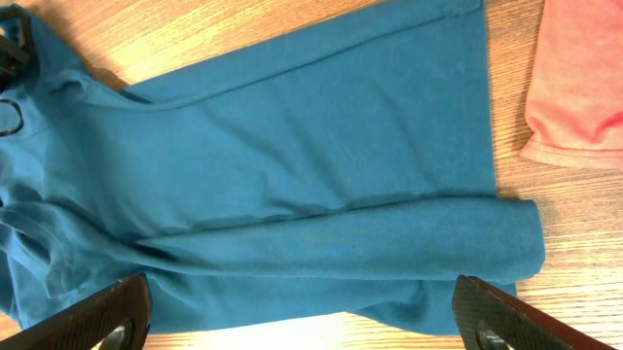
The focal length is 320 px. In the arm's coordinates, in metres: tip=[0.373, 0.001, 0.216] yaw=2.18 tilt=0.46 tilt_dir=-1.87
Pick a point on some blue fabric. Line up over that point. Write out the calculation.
Blue fabric: pixel (274, 178)
Spot straight below the gripper: (377, 195)
Error right in the image: about -0.110 m
Error up in the image: about 0.013 m
Image right, in the arm's axes = (cos(yaw), sin(yaw)) = (cos(2.18), sin(2.18)) = (-0.572, 0.820)
Image up, in the arm's axes = (-sin(yaw), cos(yaw)) = (-0.820, -0.572)
Move = error right * image right + error up * image up = -0.110 * (-0.572, 0.820) + 0.013 * (-0.820, -0.572) = (0.052, -0.098) m
Goal = tip + move = (0.373, 0.001) + (0.052, -0.098) = (0.425, -0.097) m
Distance to move = sqrt(0.052^2 + (-0.098)^2) = 0.111 m
Lined up before moving (within 0.02 m)? 0.111 >= 0.02, so no
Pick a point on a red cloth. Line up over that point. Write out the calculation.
Red cloth: pixel (574, 106)
Spot straight below the gripper: (377, 195)
Error right in the image: about 0.155 m
Error up in the image: about 0.081 m
Image right, in the arm's axes = (cos(yaw), sin(yaw)) = (cos(2.18), sin(2.18)) = (-0.572, 0.820)
Image up, in the arm's axes = (-sin(yaw), cos(yaw)) = (-0.820, -0.572)
Move = error right * image right + error up * image up = 0.155 * (-0.572, 0.820) + 0.081 * (-0.820, -0.572) = (-0.155, 0.081) m
Goal = tip + move = (0.373, 0.001) + (-0.155, 0.081) = (0.218, 0.082) m
Distance to move = sqrt((-0.155)^2 + 0.081^2) = 0.175 m
Lined up before moving (within 0.02 m)? 0.175 >= 0.02, so no
